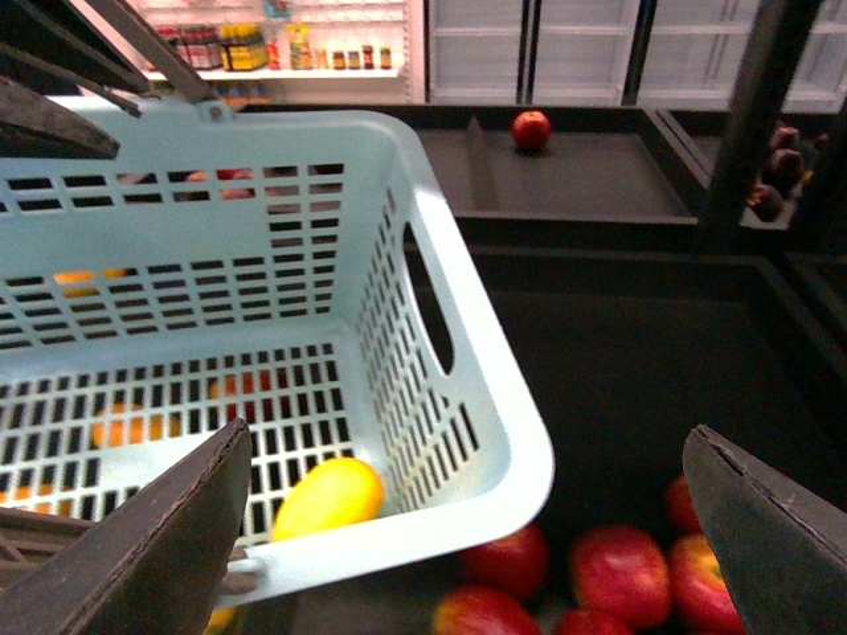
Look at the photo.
[request] Based on this wrist cam shot, is the basket at [271, 287] left of where the TCP is now?
[reply] yes
[request] vertical offset, wrist-cam image, gripper line to the lemon at [342, 492]
Use cm.
[reply] Go 18.5 centimeters down.
[request] In this wrist-cam shot, is the lemon at [342, 492] right of the fingers?
[reply] no
[request] How far does the camera sit from the lemon at [342, 492] in cm?
[reply] It's 32.7 centimeters away.
[request] How far must the jaws travel forward to reach the level of the basket at [271, 287] in cm?
[reply] Roughly 30.5 centimeters.
